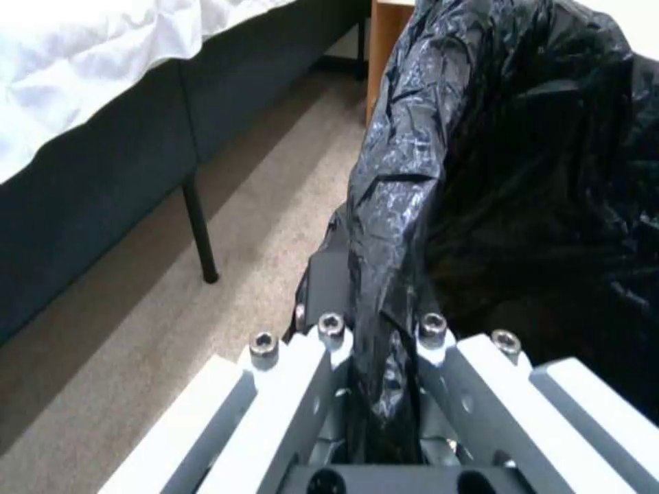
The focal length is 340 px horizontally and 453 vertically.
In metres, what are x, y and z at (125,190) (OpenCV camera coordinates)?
(-0.260, -0.059, 0.421)

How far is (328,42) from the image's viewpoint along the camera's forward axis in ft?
3.154

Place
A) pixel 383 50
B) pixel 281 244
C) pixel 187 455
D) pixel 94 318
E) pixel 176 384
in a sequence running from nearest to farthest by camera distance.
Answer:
pixel 187 455 < pixel 176 384 < pixel 94 318 < pixel 281 244 < pixel 383 50

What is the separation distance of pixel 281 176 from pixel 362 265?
0.815 metres

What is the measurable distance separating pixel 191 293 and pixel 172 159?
0.213 metres

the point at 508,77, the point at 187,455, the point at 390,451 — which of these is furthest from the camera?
the point at 508,77

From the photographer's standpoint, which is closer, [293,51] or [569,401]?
[569,401]

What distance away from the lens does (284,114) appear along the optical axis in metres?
1.139

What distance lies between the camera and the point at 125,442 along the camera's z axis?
449mm

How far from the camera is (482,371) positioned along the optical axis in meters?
0.072

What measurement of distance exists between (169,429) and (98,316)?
63.9 cm

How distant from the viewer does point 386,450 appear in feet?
0.284

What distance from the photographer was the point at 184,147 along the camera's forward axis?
498 millimetres

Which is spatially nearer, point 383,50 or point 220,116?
point 220,116

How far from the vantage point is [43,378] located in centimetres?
50.8

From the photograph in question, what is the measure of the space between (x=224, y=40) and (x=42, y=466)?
515 millimetres

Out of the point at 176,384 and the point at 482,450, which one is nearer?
the point at 482,450

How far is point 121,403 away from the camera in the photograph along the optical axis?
48.4 cm

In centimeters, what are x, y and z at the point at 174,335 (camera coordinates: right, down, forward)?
(-26.4, 10.6, 56.0)

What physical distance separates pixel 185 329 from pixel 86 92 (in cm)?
34.5

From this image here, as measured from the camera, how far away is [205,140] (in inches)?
21.42

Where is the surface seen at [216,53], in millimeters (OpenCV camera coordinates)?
(-179, -234, 520)

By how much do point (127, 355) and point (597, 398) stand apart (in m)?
0.613
